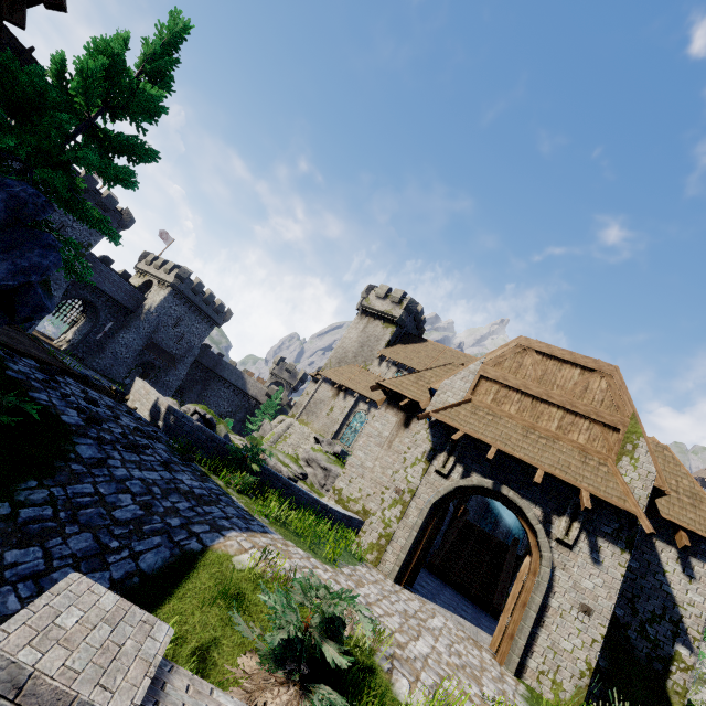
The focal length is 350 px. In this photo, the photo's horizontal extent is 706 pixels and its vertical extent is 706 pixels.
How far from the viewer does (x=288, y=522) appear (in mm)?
9344

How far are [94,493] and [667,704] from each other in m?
15.2

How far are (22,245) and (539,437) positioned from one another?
13550 mm

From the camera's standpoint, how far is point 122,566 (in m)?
4.87

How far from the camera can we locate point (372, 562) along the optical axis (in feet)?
35.0

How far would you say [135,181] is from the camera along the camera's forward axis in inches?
377

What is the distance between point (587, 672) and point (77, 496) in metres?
11.4

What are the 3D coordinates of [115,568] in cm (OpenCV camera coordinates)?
(-323, 293, 480)

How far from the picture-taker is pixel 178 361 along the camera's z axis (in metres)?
53.1

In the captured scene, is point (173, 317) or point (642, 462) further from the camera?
point (173, 317)

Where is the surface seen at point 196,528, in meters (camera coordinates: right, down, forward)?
(-2.65, 2.99, 6.00)

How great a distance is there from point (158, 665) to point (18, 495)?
3.95 m

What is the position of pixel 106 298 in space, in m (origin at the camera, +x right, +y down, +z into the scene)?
(-31.76, -7.03, 45.47)

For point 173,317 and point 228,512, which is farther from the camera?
point 173,317

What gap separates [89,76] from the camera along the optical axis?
8.34 meters

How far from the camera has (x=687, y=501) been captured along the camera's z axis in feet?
38.1

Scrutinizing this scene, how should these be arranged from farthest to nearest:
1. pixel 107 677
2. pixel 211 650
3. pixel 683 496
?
pixel 683 496 > pixel 211 650 > pixel 107 677

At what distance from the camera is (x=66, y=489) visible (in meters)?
5.55

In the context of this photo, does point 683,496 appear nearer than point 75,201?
No

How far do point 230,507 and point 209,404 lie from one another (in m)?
56.4

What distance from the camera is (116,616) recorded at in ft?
9.30

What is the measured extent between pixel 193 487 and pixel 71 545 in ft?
8.93

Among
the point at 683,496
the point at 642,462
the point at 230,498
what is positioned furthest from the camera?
the point at 683,496
